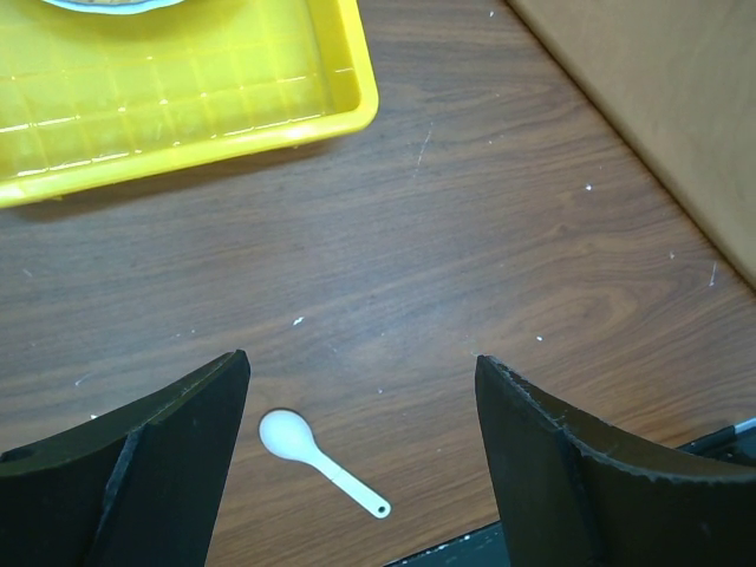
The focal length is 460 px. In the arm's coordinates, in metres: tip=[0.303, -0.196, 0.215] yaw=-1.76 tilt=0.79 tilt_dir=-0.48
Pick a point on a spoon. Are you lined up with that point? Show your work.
Spoon: pixel (287, 437)
Going straight down, the gripper lands at: (293, 294)
Error right in the image: about -0.006 m
Error up in the image: about -0.109 m
Image right, in the arm's axes = (cos(yaw), sin(yaw)) = (cos(-1.76), sin(-1.76)) = (-0.188, -0.982)
Image up, in the arm's axes = (-sin(yaw), cos(yaw)) = (0.982, -0.188)
Move = error right * image right + error up * image up = -0.006 * (-0.188, -0.982) + (-0.109) * (0.982, -0.188) = (-0.106, 0.026) m
New position = tip + move = (0.303, -0.196) + (-0.106, 0.026) = (0.197, -0.170) m
Length of the move = sqrt((-0.106)^2 + 0.026^2) = 0.109 m
Lined up (within 0.02 m)? 0.109 >= 0.02, so no
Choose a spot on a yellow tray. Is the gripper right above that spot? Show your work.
Yellow tray: pixel (111, 99)
Going straight down, the gripper lands at: (293, 294)
Error right in the image: about -0.114 m
Error up in the image: about 0.128 m
Image right, in the arm's axes = (cos(yaw), sin(yaw)) = (cos(-1.76), sin(-1.76)) = (-0.188, -0.982)
Image up, in the arm's axes = (-sin(yaw), cos(yaw)) = (0.982, -0.188)
Move = error right * image right + error up * image up = -0.114 * (-0.188, -0.982) + 0.128 * (0.982, -0.188) = (0.147, 0.088) m
New position = tip + move = (0.303, -0.196) + (0.147, 0.088) = (0.450, -0.108) m
Length of the move = sqrt(0.147^2 + 0.088^2) = 0.171 m
Lined up (within 0.02 m)? 0.171 >= 0.02, so no
